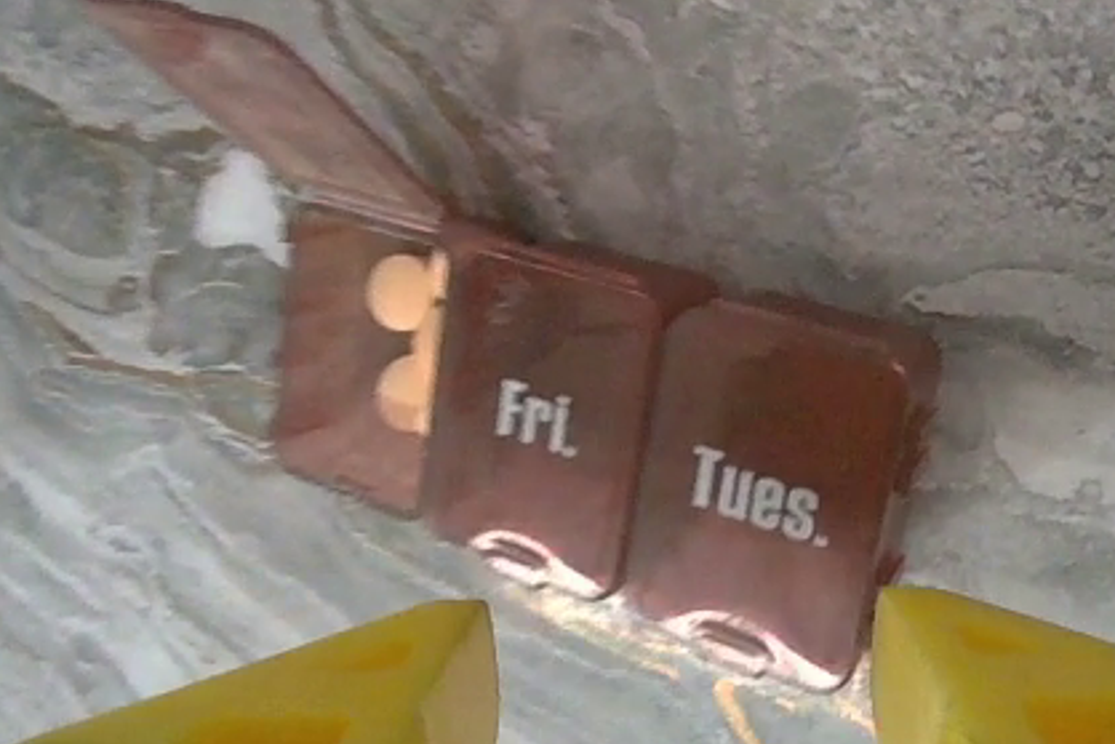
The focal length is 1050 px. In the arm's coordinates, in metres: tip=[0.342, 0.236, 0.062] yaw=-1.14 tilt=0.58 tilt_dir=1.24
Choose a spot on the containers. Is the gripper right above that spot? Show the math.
Containers: at (620, 422)
Going straight down, the gripper lands at: (778, 556)
Offset right in the picture ≈ -0.019 m
Offset up in the picture ≈ 0.014 m
Picture right, in the arm's axes = (cos(yaw), sin(yaw)) = (cos(-1.14), sin(-1.14)) = (0.418, -0.909)
Picture up, in the arm's axes = (-sin(yaw), cos(yaw)) = (0.909, 0.418)
Move = offset right · picture right + offset up · picture up = -0.019 · (0.418, -0.909) + 0.014 · (0.909, 0.418) = (0.005, 0.023) m
Goal = tip + move = (0.342, 0.236) + (0.005, 0.023) = (0.347, 0.259) m
Distance to move = √(0.005² + 0.023²) = 0.024 m
Lined up (within 0.02 m)? 0.024 ≥ 0.02, so no
